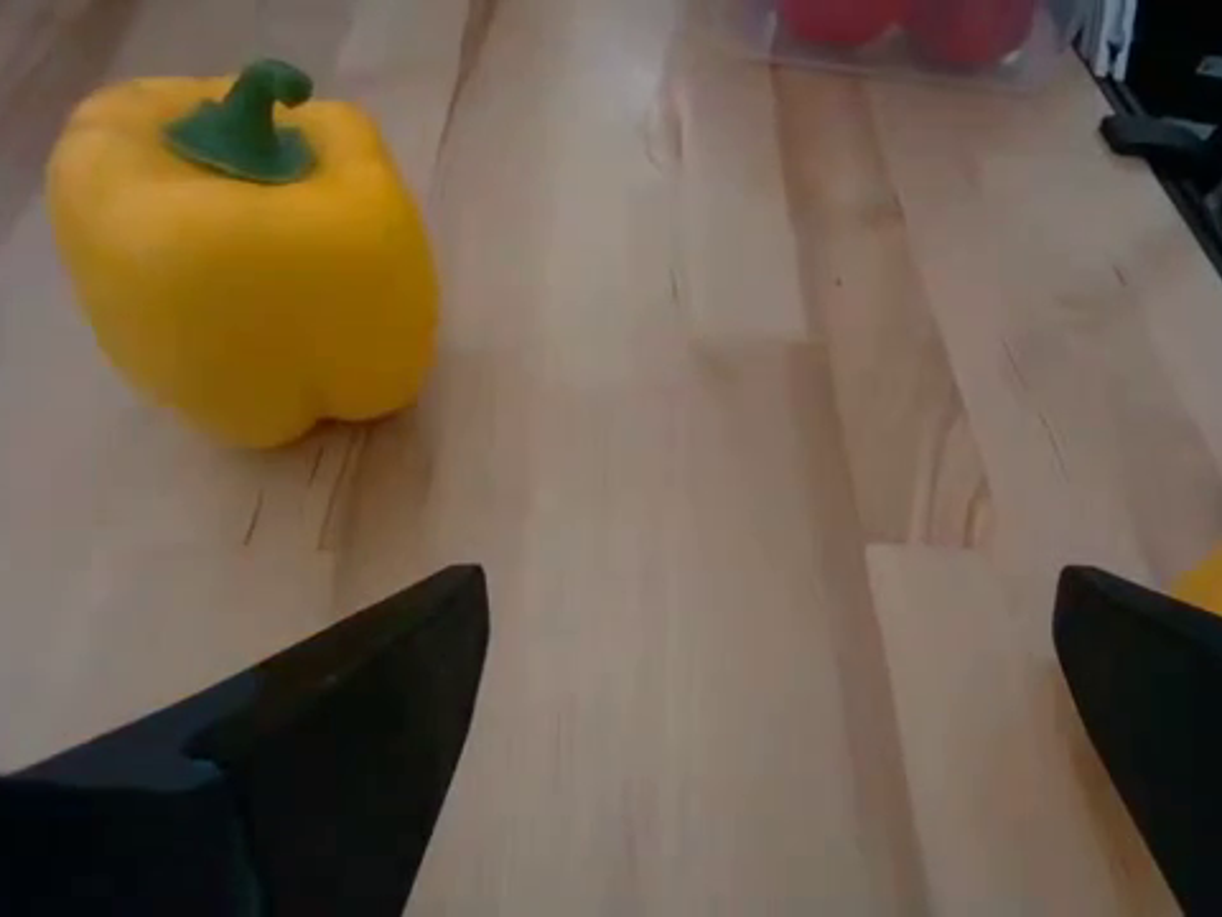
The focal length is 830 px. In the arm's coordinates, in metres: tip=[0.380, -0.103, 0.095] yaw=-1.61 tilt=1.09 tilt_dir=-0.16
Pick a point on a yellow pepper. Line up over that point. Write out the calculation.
Yellow pepper: pixel (235, 217)
Going straight down, the gripper lands at: (661, 835)
Offset right in the picture ≈ -0.101 m
Offset up in the picture ≈ 0.083 m
Picture right, in the arm's axes = (cos(yaw), sin(yaw)) = (cos(-1.61), sin(-1.61)) = (-0.039, -0.999)
Picture up, in the arm's axes = (-sin(yaw), cos(yaw)) = (0.999, -0.039)
Move = offset right × picture right + offset up × picture up = -0.101 × (-0.039, -0.999) + 0.083 × (0.999, -0.039) = (0.087, 0.098) m
Goal = tip + move = (0.380, -0.103) + (0.087, 0.098) = (0.467, -0.005) m
Distance to move = √(0.087² + 0.098²) = 0.131 m
Lined up before the move (within 0.02 m)? 0.131 ≥ 0.02, so no
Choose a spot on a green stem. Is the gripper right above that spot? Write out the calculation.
Green stem: pixel (230, 138)
Going straight down, the gripper lands at: (661, 835)
Offset right in the picture ≈ -0.109 m
Offset up in the picture ≈ 0.104 m
Picture right, in the arm's axes = (cos(yaw), sin(yaw)) = (cos(-1.61), sin(-1.61)) = (-0.039, -0.999)
Picture up, in the arm's axes = (-sin(yaw), cos(yaw)) = (0.999, -0.039)
Move = offset right × picture right + offset up × picture up = -0.109 × (-0.039, -0.999) + 0.104 × (0.999, -0.039) = (0.108, 0.105) m
Goal = tip + move = (0.380, -0.103) + (0.108, 0.105) = (0.488, 0.002) m
Distance to move = √(0.108² + 0.105²) = 0.151 m
Lined up (within 0.02 m)? 0.151 ≥ 0.02, so no
